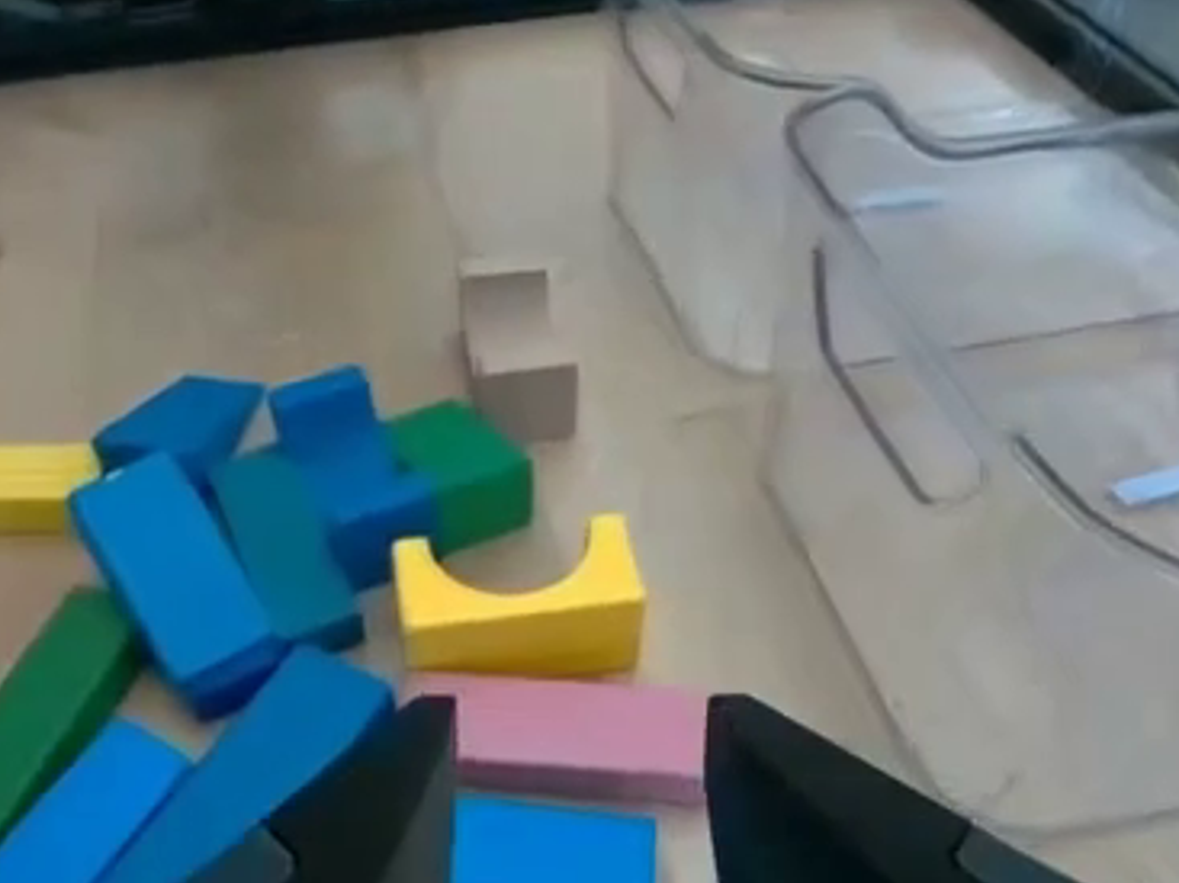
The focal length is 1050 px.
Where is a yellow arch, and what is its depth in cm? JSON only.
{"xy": [515, 611], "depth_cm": 25.5}
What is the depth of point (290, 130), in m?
0.472
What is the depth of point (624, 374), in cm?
35.5
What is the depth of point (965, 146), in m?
0.444
